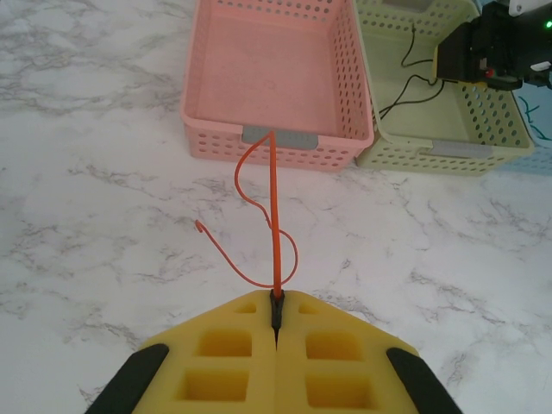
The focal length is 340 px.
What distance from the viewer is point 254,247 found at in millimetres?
380

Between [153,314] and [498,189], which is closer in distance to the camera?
[153,314]

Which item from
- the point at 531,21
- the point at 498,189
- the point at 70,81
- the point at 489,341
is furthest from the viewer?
the point at 498,189

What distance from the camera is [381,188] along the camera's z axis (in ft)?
1.456

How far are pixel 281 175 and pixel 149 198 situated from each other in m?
0.160

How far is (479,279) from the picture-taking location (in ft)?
1.361

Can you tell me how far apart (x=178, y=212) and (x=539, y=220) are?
491mm

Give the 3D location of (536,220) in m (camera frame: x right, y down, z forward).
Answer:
(0.369, 0.020, 0.469)

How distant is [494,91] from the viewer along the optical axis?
46.8 cm

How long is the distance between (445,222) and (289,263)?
8.69 inches

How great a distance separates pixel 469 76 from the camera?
35.2 centimetres

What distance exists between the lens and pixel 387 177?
45.3 centimetres

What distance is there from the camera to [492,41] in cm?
32.1

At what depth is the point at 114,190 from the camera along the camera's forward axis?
0.379 m

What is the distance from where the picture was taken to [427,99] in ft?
1.712

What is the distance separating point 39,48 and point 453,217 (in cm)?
59.3

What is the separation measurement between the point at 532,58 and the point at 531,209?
254mm

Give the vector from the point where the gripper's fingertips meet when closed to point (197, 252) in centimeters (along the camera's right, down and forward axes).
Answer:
(-8.4, 2.0, 27.1)

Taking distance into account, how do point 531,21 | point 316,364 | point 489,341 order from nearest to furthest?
point 316,364 < point 531,21 < point 489,341

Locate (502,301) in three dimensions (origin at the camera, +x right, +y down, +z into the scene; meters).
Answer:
(0.279, 0.116, 0.407)

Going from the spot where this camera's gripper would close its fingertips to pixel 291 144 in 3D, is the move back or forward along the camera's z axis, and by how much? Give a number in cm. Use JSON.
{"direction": "forward", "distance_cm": 25.6}

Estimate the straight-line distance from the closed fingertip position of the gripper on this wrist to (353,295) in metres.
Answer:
0.304

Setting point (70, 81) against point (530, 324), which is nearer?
point (530, 324)

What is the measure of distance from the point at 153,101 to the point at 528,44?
41.2cm

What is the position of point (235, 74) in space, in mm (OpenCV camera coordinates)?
(-56, -186, 475)

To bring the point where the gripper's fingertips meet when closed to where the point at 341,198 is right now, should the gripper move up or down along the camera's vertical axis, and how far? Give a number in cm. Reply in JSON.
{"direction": "up", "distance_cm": 3.9}

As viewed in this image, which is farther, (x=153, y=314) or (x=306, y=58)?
(x=306, y=58)
